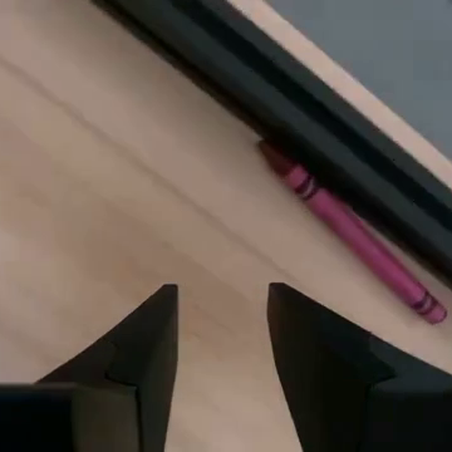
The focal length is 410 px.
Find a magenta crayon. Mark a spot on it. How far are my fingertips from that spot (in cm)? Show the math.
Where the fingertips would meet: pixel (229, 298), depth: about 10.9 cm
Magenta crayon: pixel (357, 239), depth: about 14.8 cm
Forward = object depth - fingertip depth = 14.8 - 10.9 = 3.9 cm
Right of the fingertips: about 5.0 cm
Down from the fingertips: about -1.5 cm
Distance = sqrt(forward^2 + right^2 + down^2) = sqrt(3.9^2 + 5.0^2 + (-1.5)^2) = 6.5 cm
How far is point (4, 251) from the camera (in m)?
0.133
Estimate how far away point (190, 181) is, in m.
0.144
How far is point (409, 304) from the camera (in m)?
0.154
